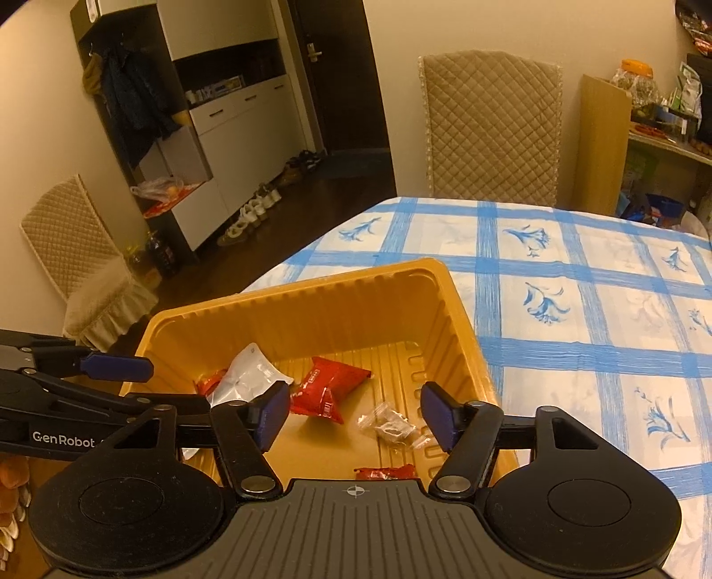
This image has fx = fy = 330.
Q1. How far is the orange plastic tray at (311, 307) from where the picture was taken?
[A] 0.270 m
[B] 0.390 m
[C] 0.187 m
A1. A

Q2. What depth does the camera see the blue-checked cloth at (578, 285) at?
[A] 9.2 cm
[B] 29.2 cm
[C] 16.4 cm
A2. B

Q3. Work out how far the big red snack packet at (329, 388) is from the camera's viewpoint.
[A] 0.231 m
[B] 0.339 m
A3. A

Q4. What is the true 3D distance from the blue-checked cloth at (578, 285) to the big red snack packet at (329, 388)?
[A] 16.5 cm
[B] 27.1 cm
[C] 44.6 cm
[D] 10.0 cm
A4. B

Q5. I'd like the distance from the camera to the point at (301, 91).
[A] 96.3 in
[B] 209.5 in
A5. A

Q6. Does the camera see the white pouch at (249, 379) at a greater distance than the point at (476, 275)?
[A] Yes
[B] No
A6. B

